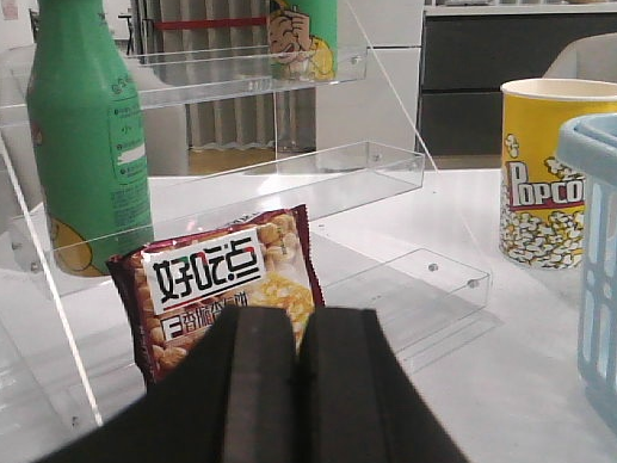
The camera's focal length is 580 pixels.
Guess how far point x=106, y=275 is from the lens. Use millimetres.
374mm

Based on this photo, what's the distance between point x=106, y=275 and point x=392, y=408? Use millimetres.
322mm

What's the distance between point x=266, y=54 and point x=511, y=199? Use millimetres.
286mm

Which has the lower depth value, point x=511, y=199 or point x=450, y=445?
point x=450, y=445

What's the distance to point x=392, y=408 from the camera position? Use millimetres.
84mm

Depth of point x=331, y=45 from the viewer? Use millimetres.
532mm

